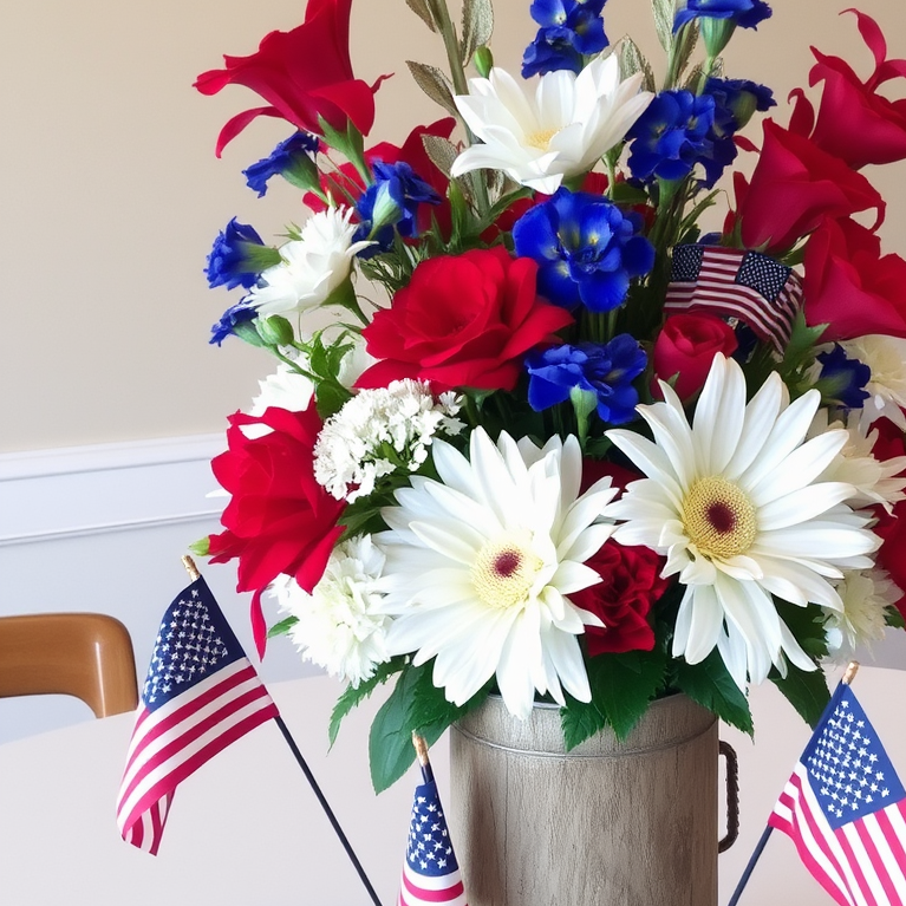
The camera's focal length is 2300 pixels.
I'm about to grab the white daisy at (740, 519). How wide is it? Answer in a sentence.
Answer: The white daisy at (740, 519) is approximately 0.112 m in width.
how far is it the white daisy at (740, 519) to the white carnation at (382, 436)
Answer in a sentence.
Answer: The direct distance between the white daisy at (740, 519) and the white carnation at (382, 436) works out to 0.130 m.
Along the viewing direction, how far away is the flower arrangement at (582, 330)? Answer in a sentence.
Answer: The camera sees the flower arrangement at (582, 330) at a depth of 0.844 m.
How long is the white carnation at (382, 436) at its longest point? Answer in a sentence.
Answer: The object referred to as the white carnation at (382, 436) is roughly 0.058 m long.
